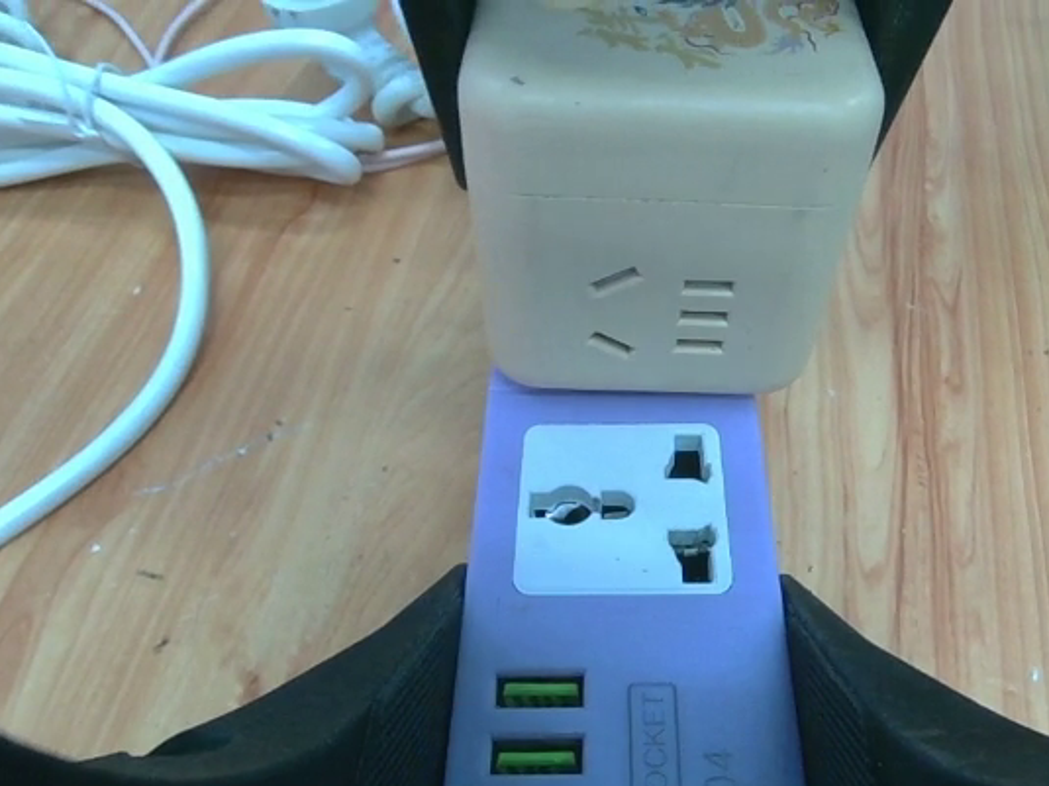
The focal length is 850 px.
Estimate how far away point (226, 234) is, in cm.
25.5
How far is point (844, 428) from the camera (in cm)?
21.5
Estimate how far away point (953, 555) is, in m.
0.20
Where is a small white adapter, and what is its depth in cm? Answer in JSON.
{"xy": [669, 118], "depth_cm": 10.6}
